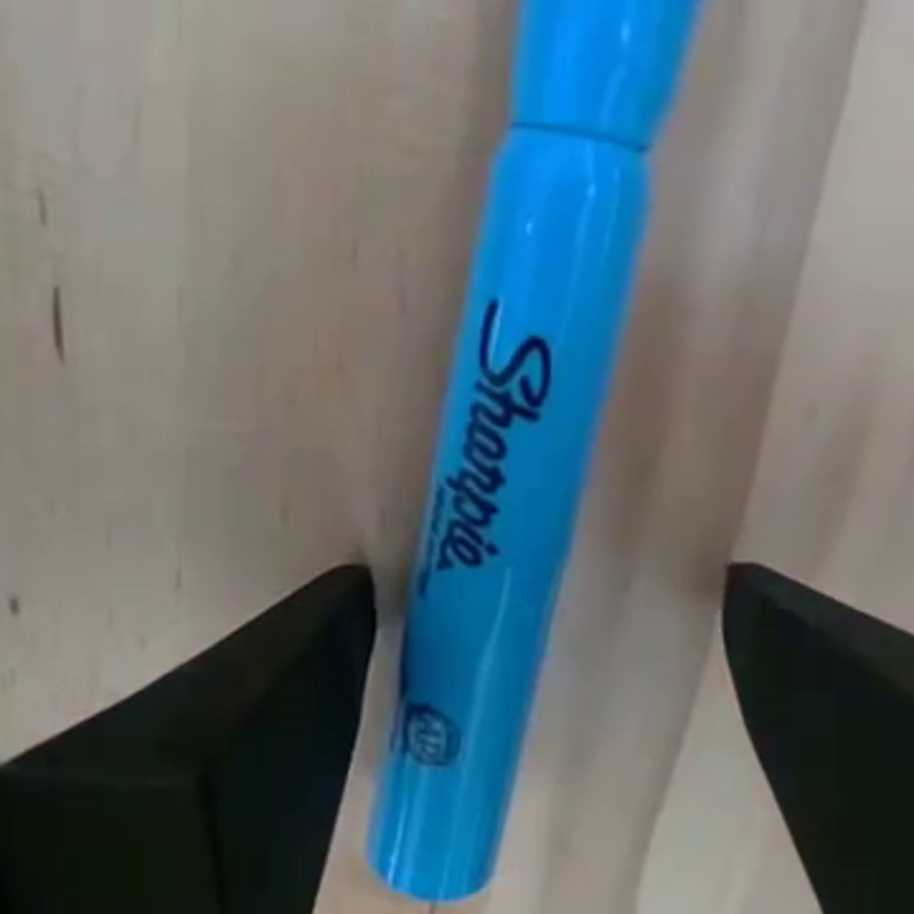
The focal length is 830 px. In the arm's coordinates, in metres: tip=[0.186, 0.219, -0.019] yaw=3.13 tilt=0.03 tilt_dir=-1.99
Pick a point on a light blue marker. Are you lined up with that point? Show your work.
Light blue marker: pixel (531, 435)
Spot straight below the gripper: (552, 608)
Error right in the picture ≈ -0.004 m
Error up in the picture ≈ 0.028 m
Picture right, in the arm's axes = (cos(yaw), sin(yaw)) = (cos(3.13), sin(3.13)) = (-1.000, 0.012)
Picture up, in the arm's axes = (-sin(yaw), cos(yaw)) = (-0.012, -1.000)
Move = error right × picture right + error up × picture up = -0.004 × (-1.000, 0.012) + 0.028 × (-0.012, -1.000) = (0.004, -0.028) m
Target = tip + move = (0.186, 0.219) + (0.004, -0.028) = (0.190, 0.191) m
Distance to move = √(0.004² + (-0.028)²) = 0.028 m
Lined up (within 0.02 m)? 0.028 ≥ 0.02, so no
